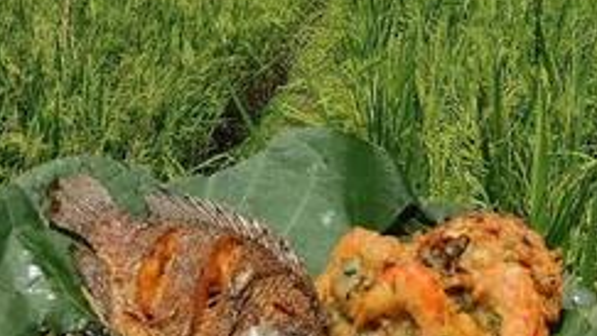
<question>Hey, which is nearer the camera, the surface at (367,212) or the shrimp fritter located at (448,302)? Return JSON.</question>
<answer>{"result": "shrimp fritter located at (448,302)"}</answer>
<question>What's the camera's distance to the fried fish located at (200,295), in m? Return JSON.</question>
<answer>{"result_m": 0.474}</answer>
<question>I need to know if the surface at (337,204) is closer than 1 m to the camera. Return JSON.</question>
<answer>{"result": true}</answer>
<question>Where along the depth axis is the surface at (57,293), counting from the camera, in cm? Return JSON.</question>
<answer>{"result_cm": 50.4}</answer>
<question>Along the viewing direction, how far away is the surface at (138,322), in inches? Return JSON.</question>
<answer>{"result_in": 19.0}</answer>
